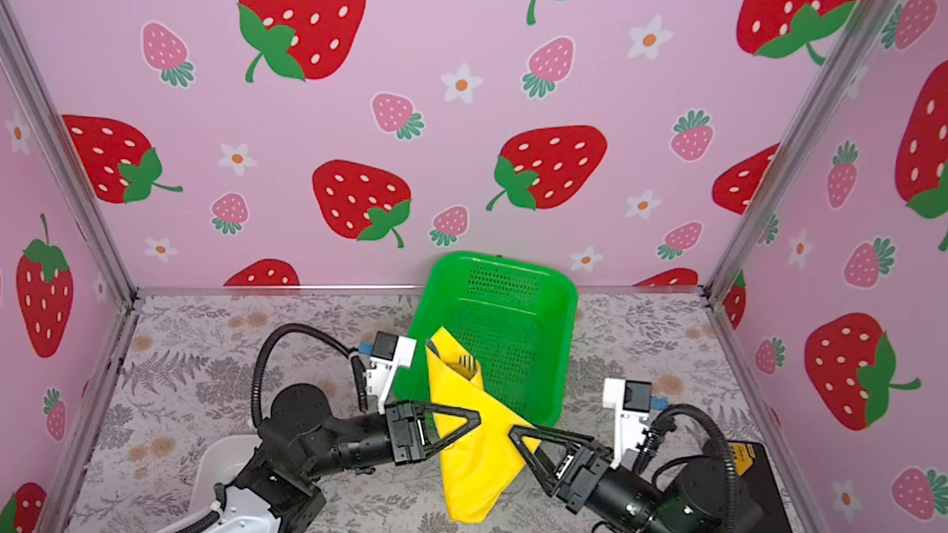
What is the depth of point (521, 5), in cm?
87.8
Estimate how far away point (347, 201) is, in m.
1.121
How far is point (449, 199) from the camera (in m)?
1.122
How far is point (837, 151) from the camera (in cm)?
95.0
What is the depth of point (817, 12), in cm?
88.0
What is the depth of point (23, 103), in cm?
93.6
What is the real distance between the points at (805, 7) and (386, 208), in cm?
68.8
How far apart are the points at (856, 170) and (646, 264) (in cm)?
38.2
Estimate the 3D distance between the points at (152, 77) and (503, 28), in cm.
53.2
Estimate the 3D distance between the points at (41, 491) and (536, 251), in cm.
97.1
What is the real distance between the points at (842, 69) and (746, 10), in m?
0.176
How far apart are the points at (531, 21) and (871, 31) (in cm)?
46.9
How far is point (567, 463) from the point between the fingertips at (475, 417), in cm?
11.2
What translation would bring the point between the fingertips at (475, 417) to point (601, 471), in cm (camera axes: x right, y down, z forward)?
11.0, 4.2, -8.9
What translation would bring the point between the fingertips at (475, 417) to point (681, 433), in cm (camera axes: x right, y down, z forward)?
39.4, 6.4, 34.9
